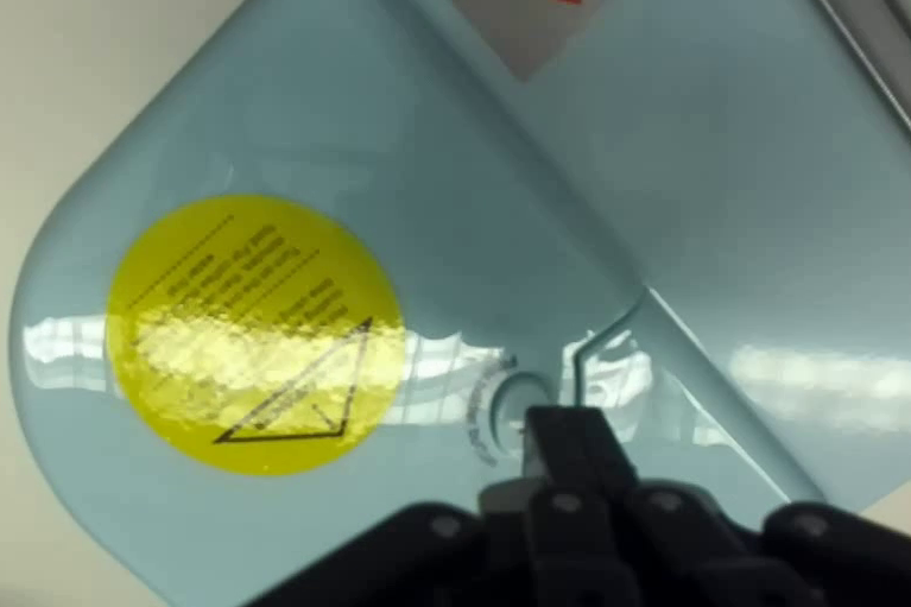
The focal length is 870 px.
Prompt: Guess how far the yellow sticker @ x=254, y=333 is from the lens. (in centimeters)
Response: About 18.8 centimeters from the camera.

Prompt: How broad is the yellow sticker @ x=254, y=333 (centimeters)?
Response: Looks like 6.6 centimeters.

